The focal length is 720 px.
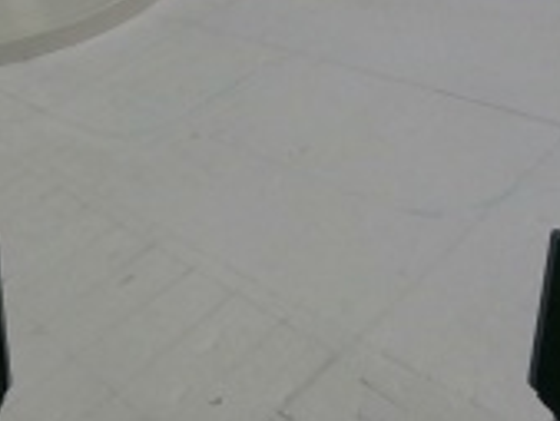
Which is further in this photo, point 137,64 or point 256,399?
point 137,64

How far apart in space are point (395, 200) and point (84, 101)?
0.161m

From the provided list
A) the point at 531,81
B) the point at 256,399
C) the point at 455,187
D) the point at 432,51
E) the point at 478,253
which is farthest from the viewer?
the point at 432,51

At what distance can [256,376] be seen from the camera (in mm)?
190

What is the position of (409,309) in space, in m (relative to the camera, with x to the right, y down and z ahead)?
(0.035, 0.028, 0.204)

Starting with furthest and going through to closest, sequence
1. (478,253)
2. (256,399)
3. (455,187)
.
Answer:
(455,187), (478,253), (256,399)

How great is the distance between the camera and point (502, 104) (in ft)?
0.934

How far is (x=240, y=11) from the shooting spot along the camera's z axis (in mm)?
387

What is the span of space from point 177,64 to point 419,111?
0.122m

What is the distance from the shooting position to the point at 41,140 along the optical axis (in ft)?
0.997

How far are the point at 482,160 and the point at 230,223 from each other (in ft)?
0.291

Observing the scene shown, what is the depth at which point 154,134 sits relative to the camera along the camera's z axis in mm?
296

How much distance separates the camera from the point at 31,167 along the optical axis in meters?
0.287

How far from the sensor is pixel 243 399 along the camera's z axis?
0.603 feet

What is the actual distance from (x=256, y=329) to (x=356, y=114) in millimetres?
118

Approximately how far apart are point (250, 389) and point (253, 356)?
1.2cm

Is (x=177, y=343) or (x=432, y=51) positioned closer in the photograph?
(x=177, y=343)

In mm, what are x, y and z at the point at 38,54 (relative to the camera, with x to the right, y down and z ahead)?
(-129, -83, 377)

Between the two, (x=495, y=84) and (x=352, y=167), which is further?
(x=495, y=84)

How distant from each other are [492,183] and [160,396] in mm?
130

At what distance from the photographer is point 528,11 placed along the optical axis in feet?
1.132

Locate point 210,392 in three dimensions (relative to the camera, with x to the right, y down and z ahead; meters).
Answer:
(-0.018, 0.048, 0.186)

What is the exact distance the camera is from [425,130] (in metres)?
0.276
